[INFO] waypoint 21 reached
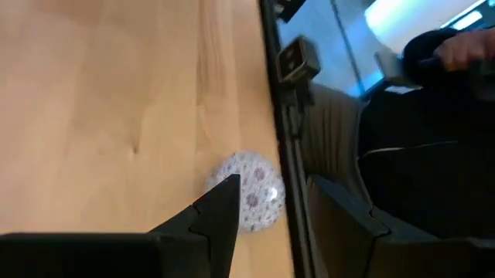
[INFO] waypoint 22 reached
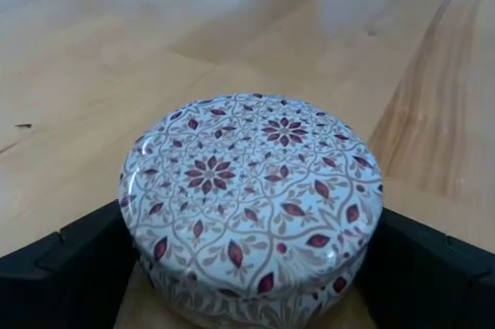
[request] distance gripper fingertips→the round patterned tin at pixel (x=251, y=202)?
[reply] 3.5cm
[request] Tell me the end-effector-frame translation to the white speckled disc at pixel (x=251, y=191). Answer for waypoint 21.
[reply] 0.9cm left, then 4.6cm down, then 7.1cm forward
